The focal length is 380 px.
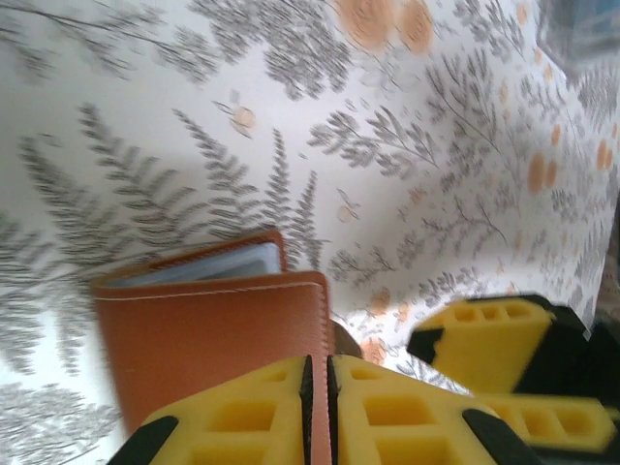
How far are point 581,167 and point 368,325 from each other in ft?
1.27

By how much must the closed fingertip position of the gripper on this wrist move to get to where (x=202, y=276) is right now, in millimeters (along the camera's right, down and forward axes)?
(-43, -18, 47)

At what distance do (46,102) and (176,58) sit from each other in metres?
0.04

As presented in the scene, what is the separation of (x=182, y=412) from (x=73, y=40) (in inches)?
4.45

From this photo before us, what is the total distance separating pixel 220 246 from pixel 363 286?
9.6 centimetres

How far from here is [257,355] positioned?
0.12 meters

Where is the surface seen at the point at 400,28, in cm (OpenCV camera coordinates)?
(4.8, -11.2, 20.5)

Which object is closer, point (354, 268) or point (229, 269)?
point (229, 269)

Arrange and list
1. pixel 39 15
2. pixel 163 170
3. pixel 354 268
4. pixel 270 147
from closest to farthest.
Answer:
pixel 39 15, pixel 163 170, pixel 270 147, pixel 354 268

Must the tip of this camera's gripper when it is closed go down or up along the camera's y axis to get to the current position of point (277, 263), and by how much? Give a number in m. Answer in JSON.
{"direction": "up", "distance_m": 0.021}

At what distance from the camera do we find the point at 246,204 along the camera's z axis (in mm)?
160

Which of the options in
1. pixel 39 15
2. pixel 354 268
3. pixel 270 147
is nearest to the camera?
pixel 39 15

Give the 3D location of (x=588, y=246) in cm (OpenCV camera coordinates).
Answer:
(38.7, 1.9, 52.5)

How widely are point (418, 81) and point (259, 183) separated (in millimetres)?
124

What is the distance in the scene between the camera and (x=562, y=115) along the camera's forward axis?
381 mm

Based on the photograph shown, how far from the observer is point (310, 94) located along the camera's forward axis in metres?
0.17

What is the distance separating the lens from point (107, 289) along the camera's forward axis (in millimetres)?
113

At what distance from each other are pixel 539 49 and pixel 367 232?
0.829ft

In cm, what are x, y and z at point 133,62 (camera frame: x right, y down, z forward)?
(-6.0, -5.7, 12.4)

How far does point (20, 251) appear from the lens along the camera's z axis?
11.2cm

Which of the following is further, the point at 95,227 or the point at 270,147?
the point at 270,147

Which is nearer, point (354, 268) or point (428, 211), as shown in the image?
point (354, 268)

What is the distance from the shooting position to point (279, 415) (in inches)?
2.49

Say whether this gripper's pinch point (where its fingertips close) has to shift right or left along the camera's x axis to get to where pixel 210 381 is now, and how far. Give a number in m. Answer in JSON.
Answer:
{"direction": "left", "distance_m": 0.036}

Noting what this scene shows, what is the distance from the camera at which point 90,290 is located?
0.13 metres

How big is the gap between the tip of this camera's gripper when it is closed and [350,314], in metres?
0.12

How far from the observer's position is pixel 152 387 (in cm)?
12.2
